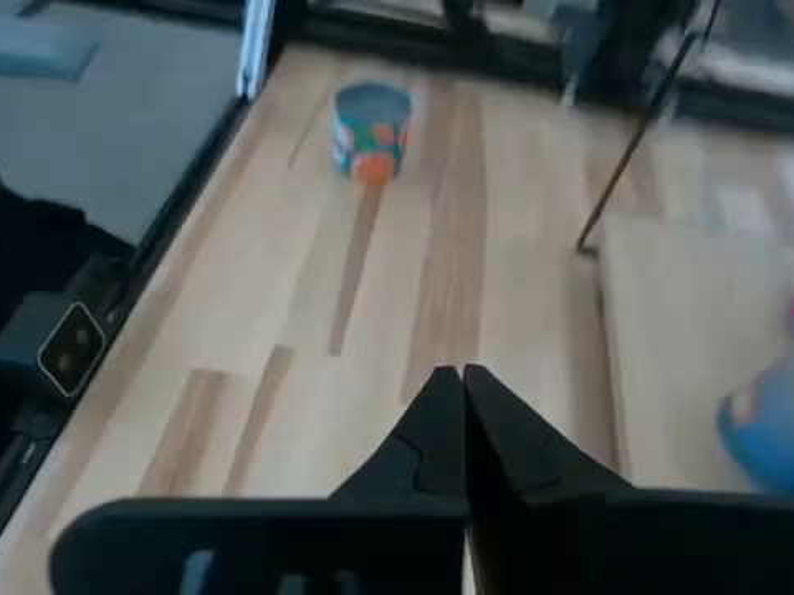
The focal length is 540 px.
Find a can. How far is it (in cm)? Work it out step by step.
Location: (373, 104)
Edges: (368, 182), (374, 83)
Span in the image = sqrt((374 - 368)^2 + (182 - 83)^2) = 99 px
Actual span: about 8.1 cm
Distance = focal length * actual span / span in the image = 540 * 8.1 / 99 = 44.2 cm
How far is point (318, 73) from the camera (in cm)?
56.3
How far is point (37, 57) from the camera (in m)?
0.621
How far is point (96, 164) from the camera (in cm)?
161.7
